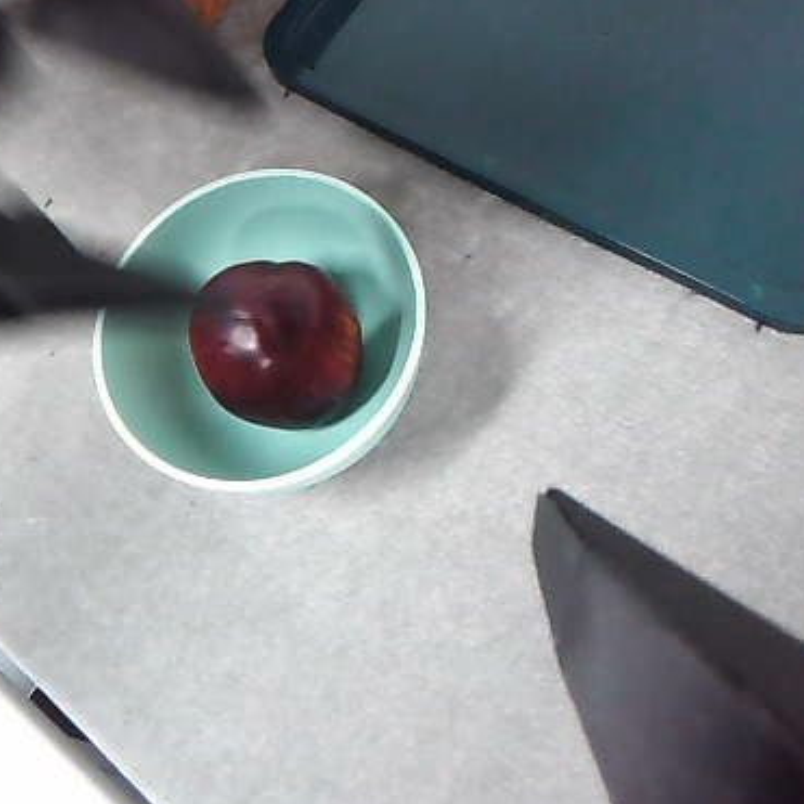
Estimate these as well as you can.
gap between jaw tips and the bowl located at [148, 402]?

Roughly 241 mm.

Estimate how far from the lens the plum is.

Somewhere near 323 mm.

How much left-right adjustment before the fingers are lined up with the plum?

That's 5 mm right.

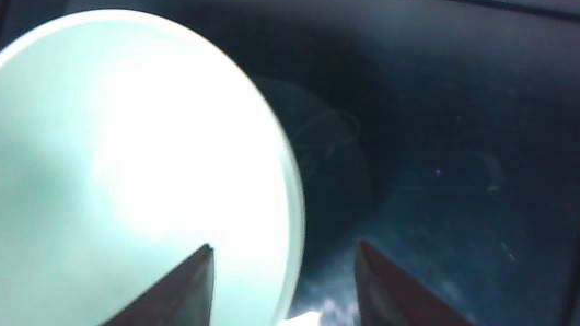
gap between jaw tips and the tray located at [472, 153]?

Roughly 76 mm.

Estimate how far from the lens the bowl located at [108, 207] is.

Somewhere near 196 mm.

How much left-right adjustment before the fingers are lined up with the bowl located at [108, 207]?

That's 69 mm left.

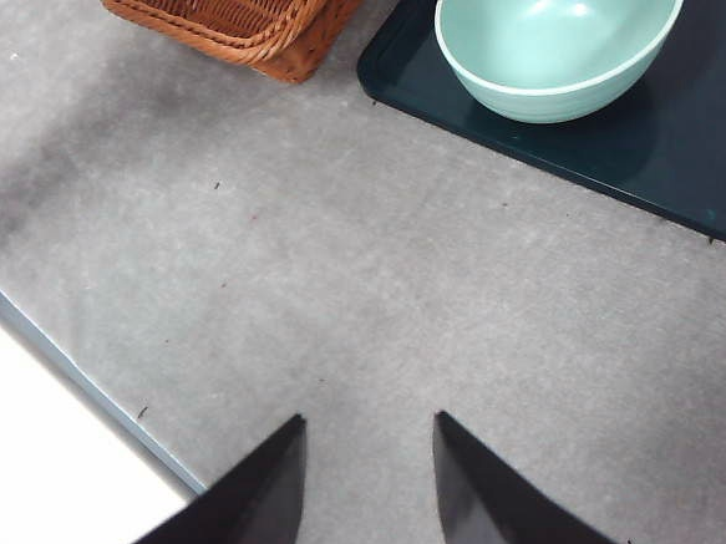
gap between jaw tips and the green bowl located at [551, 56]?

Roughly 298 mm.

